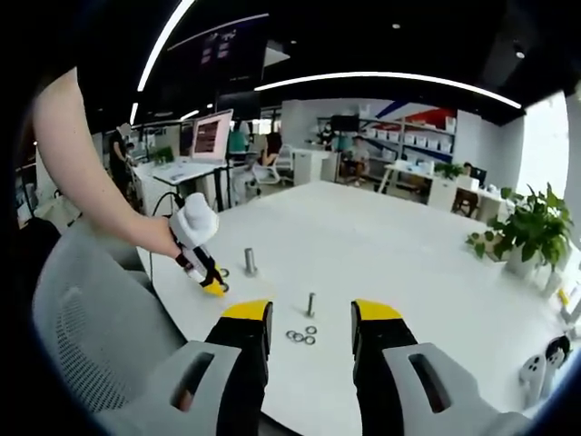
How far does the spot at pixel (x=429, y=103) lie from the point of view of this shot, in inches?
144.0
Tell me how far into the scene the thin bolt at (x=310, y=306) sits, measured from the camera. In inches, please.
11.9
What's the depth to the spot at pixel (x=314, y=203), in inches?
34.4
